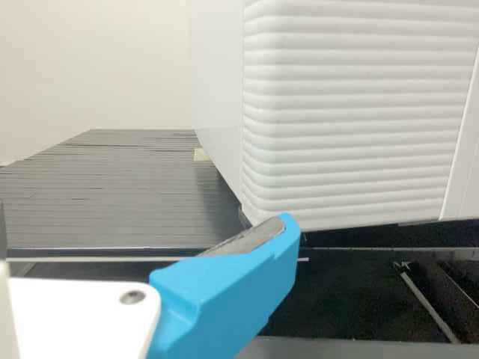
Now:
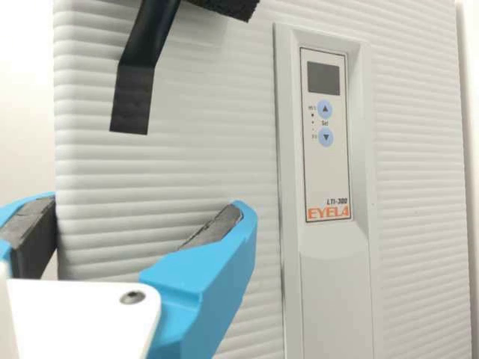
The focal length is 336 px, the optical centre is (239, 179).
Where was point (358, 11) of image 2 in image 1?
out of view
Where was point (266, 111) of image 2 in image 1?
out of view
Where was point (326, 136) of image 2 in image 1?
out of view
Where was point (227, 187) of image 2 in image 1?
out of view
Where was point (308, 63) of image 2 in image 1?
out of view
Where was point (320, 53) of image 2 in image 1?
out of view
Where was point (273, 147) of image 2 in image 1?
out of view
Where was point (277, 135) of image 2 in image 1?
out of view
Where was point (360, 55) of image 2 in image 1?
out of view
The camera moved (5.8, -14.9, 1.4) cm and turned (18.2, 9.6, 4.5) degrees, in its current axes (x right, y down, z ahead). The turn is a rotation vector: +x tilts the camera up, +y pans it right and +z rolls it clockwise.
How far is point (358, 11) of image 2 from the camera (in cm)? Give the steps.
Match in image 1: out of view, so can't triangulate
Estimated depth ≈ 15.6 cm
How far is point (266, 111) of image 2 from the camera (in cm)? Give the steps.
Match in image 1: out of view, so can't triangulate
Estimated depth ≈ 13.3 cm
